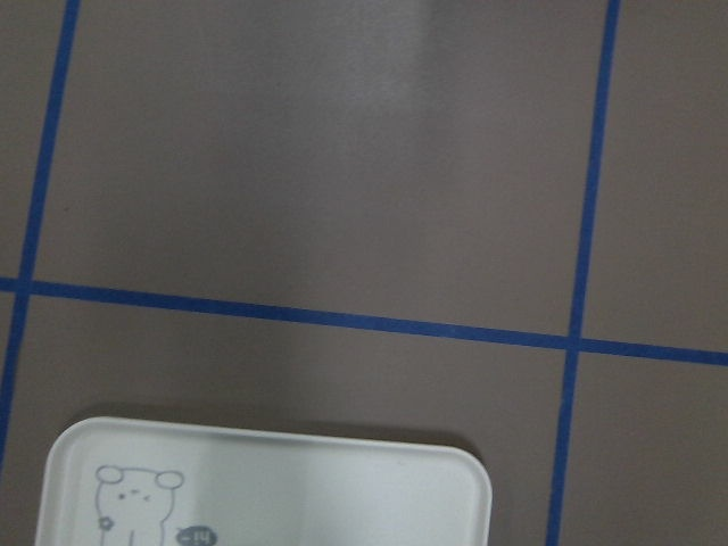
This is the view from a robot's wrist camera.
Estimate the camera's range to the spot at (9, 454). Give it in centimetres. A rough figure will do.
about 36 cm

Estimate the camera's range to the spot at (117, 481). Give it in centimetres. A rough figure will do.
about 36 cm

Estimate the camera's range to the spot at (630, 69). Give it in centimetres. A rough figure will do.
about 41 cm

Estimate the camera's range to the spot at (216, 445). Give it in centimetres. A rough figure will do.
about 37 cm

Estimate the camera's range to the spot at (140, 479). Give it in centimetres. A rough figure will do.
about 36 cm

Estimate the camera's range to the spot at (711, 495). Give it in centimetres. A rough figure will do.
about 39 cm

